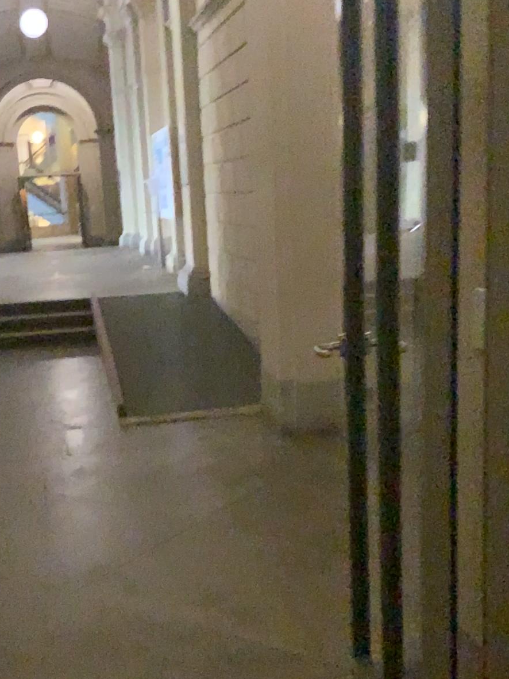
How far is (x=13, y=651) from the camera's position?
9.70 ft

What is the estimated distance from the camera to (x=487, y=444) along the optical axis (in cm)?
225

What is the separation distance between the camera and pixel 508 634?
2.07 m

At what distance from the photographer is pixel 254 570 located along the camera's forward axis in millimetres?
3600

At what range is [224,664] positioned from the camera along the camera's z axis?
285 cm

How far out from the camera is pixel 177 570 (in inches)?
142

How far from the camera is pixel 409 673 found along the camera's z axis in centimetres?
270

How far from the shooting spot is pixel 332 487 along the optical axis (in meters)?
4.54

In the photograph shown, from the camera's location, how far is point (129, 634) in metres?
3.07
